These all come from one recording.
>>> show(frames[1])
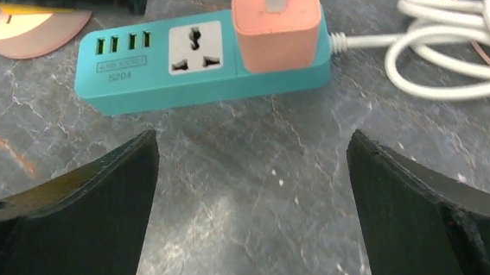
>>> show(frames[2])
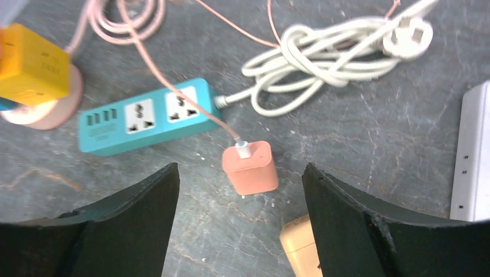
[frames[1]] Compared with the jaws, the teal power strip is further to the left in the image.
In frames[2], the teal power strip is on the left.
